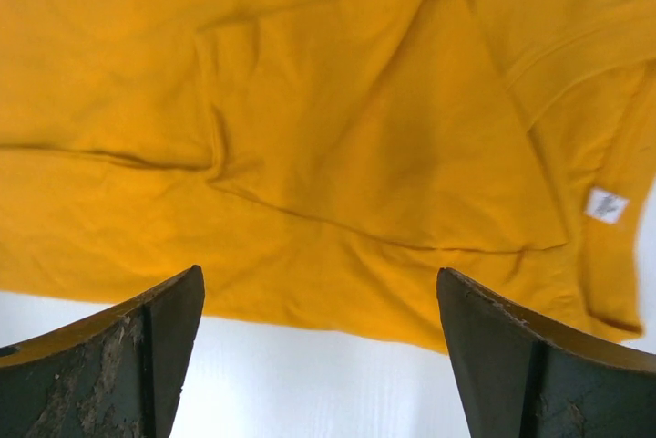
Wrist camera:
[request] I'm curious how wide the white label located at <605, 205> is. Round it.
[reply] Approx. 2 cm.
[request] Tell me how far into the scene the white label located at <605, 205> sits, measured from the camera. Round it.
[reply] Approx. 20 cm.
